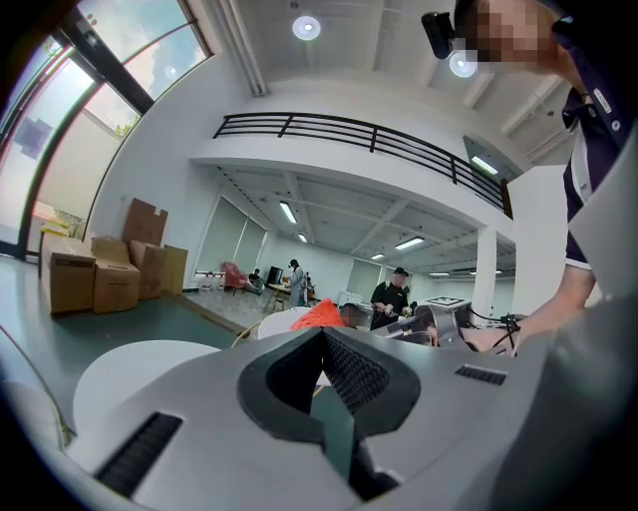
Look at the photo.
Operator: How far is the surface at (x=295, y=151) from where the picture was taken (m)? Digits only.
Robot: 1.80
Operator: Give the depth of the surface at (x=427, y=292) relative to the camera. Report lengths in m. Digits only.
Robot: 5.84
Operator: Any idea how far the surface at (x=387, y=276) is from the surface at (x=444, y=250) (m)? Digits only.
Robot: 2.45
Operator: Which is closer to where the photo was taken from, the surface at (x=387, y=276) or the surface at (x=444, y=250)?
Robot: surface at (x=444, y=250)
